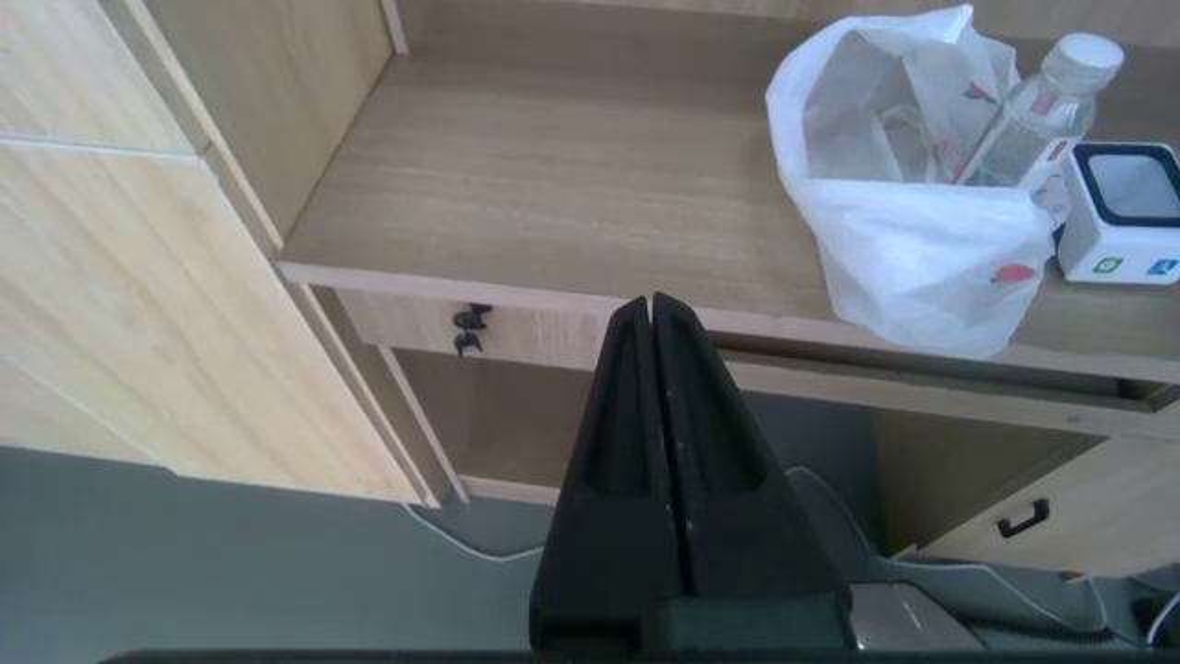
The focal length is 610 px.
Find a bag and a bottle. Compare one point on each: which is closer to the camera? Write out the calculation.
Bag: at (887, 91), depth ~ 61.6 cm
Bottle: at (1042, 120), depth ~ 40.6 cm
Comparison: 40.6 < 61.6
Closer to the camera: bottle
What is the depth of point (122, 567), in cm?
102.6
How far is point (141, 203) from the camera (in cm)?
47.5
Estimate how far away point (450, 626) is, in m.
0.97
